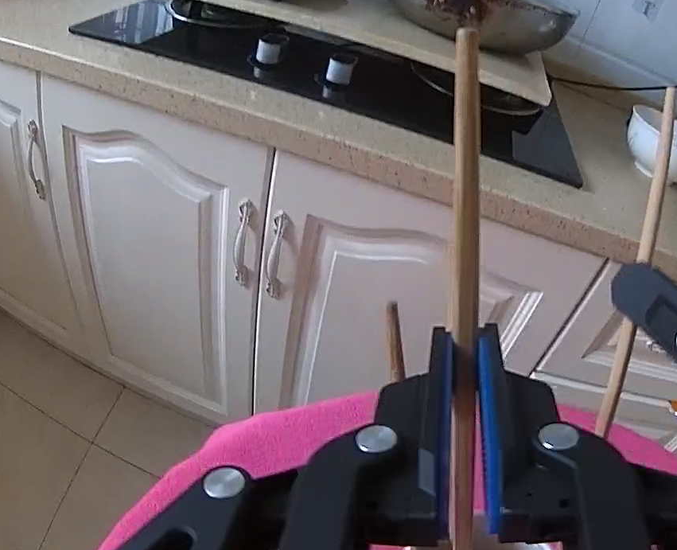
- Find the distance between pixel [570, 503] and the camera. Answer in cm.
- 6.7cm
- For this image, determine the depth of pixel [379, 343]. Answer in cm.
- 69.6cm
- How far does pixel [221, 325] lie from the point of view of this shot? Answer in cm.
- 77.7cm
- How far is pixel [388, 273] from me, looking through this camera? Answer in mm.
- 608mm
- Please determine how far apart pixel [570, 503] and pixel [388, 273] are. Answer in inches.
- 21.4in
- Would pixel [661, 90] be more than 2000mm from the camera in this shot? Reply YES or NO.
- NO
